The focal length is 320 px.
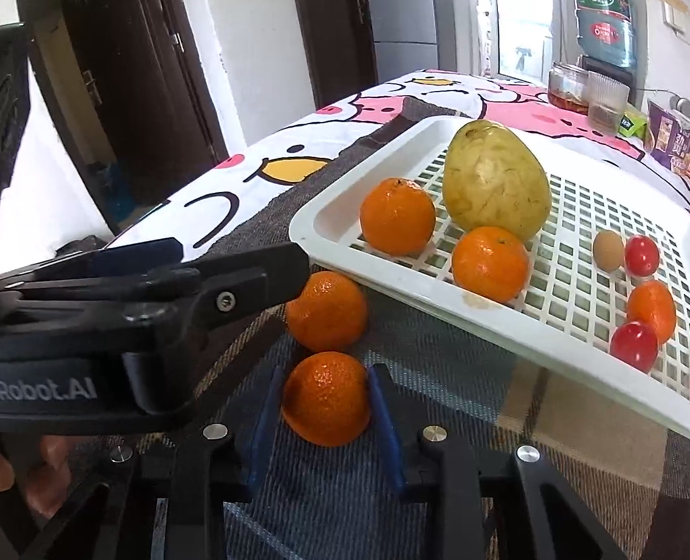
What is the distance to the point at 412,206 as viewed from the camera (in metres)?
0.166

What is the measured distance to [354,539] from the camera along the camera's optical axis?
3.73 inches

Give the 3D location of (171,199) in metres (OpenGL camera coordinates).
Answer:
(-0.199, 0.096, -0.320)

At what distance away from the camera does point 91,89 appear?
48.79 inches

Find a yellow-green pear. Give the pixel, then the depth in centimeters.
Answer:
[495,181], 14.6 centimeters

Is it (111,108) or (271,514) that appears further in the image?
(111,108)

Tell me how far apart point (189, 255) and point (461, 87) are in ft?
2.012

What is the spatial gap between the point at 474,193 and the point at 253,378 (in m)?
0.150

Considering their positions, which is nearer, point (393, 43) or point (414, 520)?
point (414, 520)

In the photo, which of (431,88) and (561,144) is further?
(431,88)

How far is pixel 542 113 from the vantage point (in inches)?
17.25

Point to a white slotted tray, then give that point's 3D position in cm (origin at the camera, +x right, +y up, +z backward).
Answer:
(521,328), at (7.2, -1.9, -11.4)

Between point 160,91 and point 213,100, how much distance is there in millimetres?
345

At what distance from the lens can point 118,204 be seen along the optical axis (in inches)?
78.43

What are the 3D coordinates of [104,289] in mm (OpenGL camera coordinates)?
(-57, -2, -60)

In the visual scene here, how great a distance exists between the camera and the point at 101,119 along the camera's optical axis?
143.6 centimetres

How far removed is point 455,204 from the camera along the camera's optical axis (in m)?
0.172

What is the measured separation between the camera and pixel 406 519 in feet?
0.324

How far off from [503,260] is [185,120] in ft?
6.246
